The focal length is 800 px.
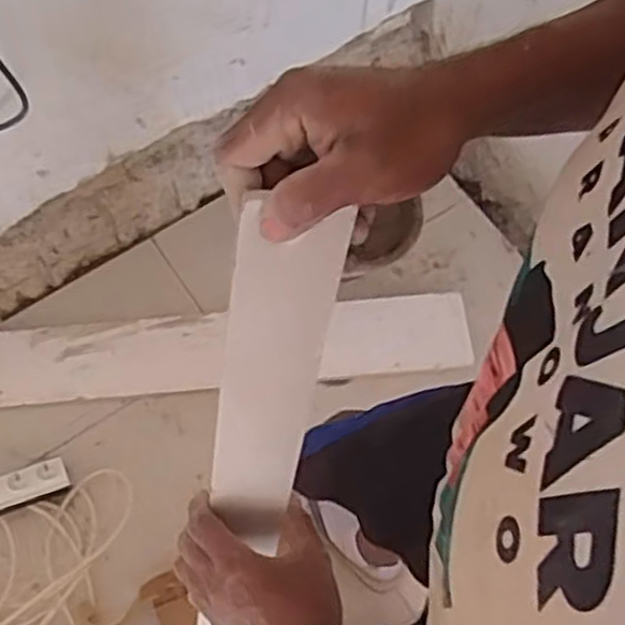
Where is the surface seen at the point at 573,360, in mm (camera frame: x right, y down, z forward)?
(82, 15, 262)

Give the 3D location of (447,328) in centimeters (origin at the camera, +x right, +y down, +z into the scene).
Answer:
(26.3, 3.2, 162.5)

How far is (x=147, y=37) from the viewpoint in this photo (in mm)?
1216

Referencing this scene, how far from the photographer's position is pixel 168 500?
57.06 inches

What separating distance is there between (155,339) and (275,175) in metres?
1.233

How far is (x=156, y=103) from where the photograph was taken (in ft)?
4.452

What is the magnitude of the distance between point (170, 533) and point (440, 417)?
28.11 inches

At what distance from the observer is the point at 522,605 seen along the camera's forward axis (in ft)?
0.796

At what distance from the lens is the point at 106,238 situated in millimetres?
1629

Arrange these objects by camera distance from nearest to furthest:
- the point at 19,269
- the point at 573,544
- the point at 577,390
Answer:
the point at 573,544 < the point at 577,390 < the point at 19,269

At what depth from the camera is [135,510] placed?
142.5cm

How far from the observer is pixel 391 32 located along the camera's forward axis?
5.568 ft

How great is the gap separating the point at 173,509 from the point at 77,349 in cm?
37.0

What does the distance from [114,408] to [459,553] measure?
1301mm

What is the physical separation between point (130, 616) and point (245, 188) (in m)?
1.176

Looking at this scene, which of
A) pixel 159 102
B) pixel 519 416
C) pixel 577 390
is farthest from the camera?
pixel 159 102

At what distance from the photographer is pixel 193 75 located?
136.1 cm

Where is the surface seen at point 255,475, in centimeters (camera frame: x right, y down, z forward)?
(-3.9, 11.0, 53.5)

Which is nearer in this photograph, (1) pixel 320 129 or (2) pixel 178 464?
(1) pixel 320 129

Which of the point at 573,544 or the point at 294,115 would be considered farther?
the point at 294,115

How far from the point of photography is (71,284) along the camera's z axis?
5.295 ft

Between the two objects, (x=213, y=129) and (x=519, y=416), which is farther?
(x=213, y=129)

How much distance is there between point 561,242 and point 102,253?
1.437 m
